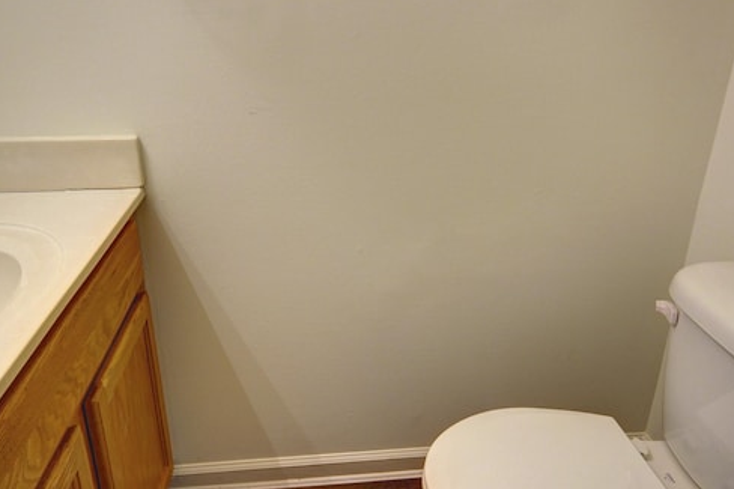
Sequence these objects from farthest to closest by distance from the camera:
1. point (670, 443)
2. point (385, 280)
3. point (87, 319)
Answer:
1. point (385, 280)
2. point (670, 443)
3. point (87, 319)

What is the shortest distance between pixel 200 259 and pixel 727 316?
1.09 meters

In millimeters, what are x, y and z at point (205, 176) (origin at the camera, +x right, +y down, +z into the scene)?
(-360, -151, 1311)

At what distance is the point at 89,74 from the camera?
121 cm

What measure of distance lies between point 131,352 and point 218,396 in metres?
0.37

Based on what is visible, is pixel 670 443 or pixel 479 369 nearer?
pixel 670 443

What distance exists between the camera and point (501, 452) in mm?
1173

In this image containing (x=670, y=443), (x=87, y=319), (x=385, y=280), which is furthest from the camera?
(x=385, y=280)

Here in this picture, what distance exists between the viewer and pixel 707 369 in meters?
1.10

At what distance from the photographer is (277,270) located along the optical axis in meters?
1.42

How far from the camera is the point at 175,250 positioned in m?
1.37

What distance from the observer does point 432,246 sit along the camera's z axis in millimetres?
1436

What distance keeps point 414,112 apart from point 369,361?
66cm

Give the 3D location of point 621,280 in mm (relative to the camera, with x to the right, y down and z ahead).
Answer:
(667, 94, 1524)

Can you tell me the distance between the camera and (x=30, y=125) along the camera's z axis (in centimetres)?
124

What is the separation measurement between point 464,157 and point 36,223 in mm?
893

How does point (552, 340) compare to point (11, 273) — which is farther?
point (552, 340)

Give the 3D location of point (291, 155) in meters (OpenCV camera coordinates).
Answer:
(-0.17, -0.20, 1.31)

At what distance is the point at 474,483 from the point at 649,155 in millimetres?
868

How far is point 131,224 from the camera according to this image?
1279 mm

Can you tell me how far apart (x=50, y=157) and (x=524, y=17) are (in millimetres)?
1049

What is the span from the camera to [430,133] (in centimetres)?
132
